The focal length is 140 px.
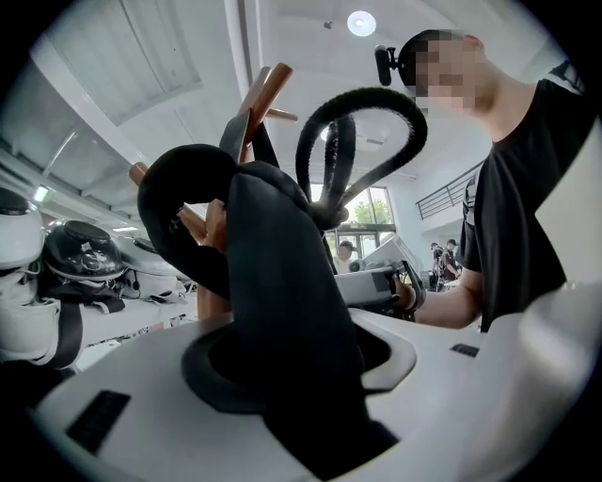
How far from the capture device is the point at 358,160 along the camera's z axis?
4.53m

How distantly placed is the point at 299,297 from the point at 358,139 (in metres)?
5.10

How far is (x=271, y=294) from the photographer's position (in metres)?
0.07

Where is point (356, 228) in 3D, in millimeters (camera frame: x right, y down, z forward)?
(1965, -393, 5032)

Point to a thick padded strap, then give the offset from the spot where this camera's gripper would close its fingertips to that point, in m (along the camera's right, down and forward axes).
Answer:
[281, 281], offset (-0.018, -0.032, -0.041)

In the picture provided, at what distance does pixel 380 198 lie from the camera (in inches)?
206.43

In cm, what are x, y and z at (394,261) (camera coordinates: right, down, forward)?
(13.4, 3.2, 18.4)

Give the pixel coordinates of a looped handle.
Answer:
[376, 103]

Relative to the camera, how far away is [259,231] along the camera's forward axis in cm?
7.6

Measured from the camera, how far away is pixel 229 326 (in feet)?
0.22

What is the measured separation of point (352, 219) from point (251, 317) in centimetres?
539.3

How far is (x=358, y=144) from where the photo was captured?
3.90 metres

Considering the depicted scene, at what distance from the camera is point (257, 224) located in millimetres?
78

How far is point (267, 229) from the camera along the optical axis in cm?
7.7

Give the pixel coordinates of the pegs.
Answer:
(260, 95)

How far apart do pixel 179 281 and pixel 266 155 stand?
76.0 cm
